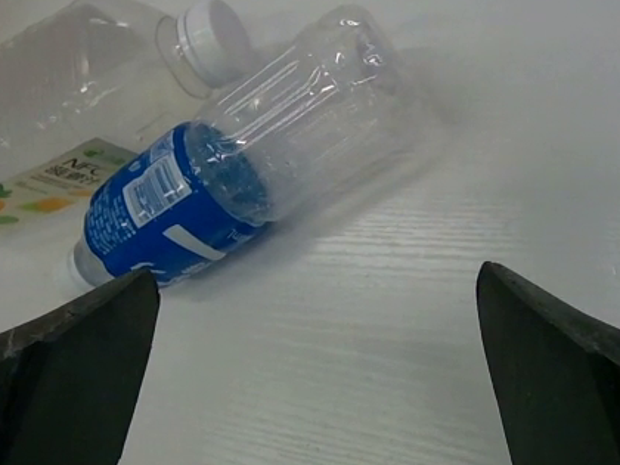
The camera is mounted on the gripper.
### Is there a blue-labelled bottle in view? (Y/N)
Y

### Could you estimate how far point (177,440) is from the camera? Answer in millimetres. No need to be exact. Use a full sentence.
Measured from the camera, point (177,440) is 310 mm away.

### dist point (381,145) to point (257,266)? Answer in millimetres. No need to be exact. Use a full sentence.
The straight-line distance between point (381,145) and point (257,266) is 89 mm.

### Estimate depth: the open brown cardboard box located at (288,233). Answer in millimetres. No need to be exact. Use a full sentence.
I can't spot any open brown cardboard box.

